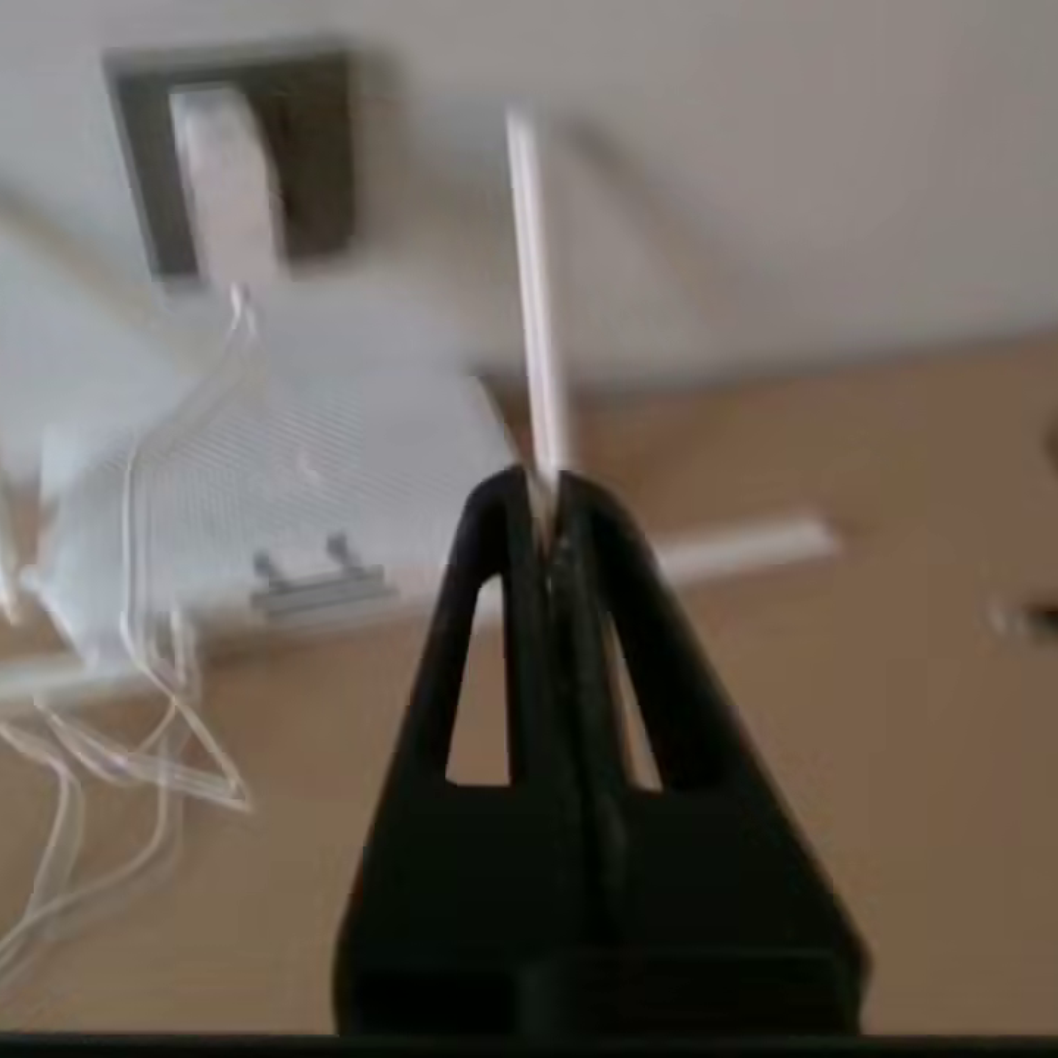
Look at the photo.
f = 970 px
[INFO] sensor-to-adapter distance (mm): 358
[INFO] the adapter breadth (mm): 33
